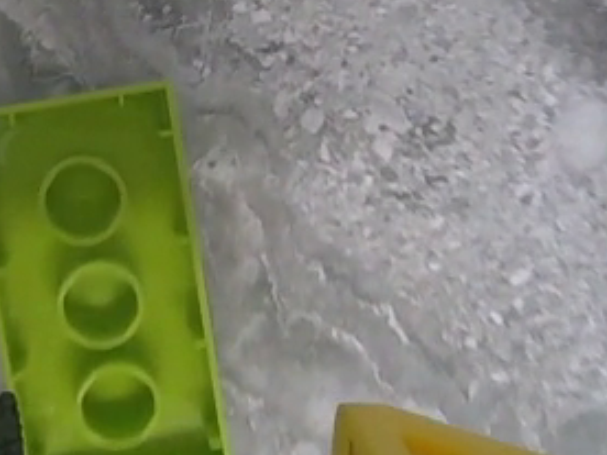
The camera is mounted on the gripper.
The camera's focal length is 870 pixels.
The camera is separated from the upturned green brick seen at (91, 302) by 12.9 centimeters.
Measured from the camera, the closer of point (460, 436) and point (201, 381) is point (460, 436).
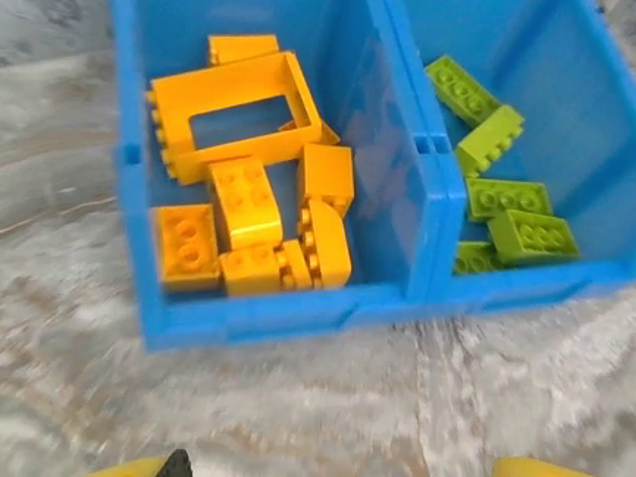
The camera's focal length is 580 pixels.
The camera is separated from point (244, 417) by 32.5 centimeters.
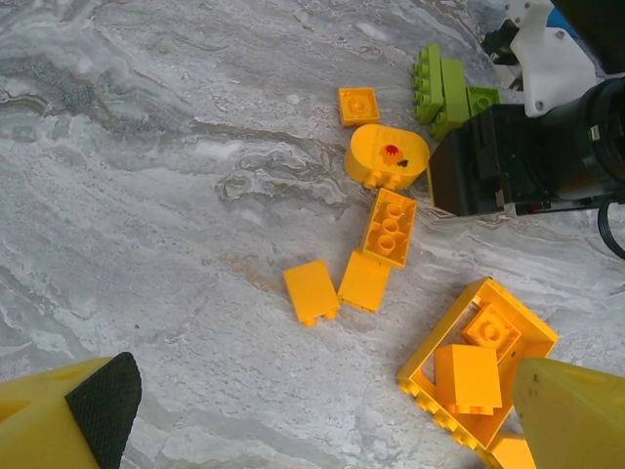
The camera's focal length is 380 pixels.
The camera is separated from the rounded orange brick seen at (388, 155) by 29.6 centimeters.
